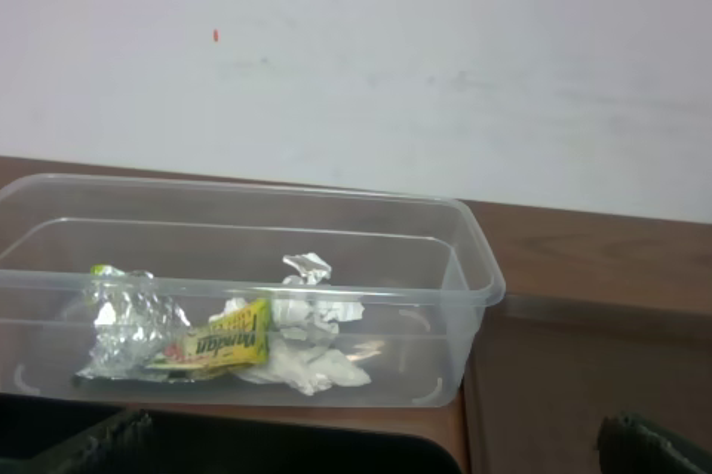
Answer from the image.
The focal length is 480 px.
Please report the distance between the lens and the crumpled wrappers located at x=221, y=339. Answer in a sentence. In camera coordinates, the crumpled wrappers located at x=221, y=339 have a depth of 27 centimetres.
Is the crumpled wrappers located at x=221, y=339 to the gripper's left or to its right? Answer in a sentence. Relative to my fingers, the crumpled wrappers located at x=221, y=339 are on my left.
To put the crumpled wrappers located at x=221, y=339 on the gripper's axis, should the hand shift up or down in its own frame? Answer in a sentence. To aim directly at the crumpled wrappers located at x=221, y=339, the end effector must shift, in its own frame, down.
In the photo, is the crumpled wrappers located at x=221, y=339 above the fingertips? Yes.
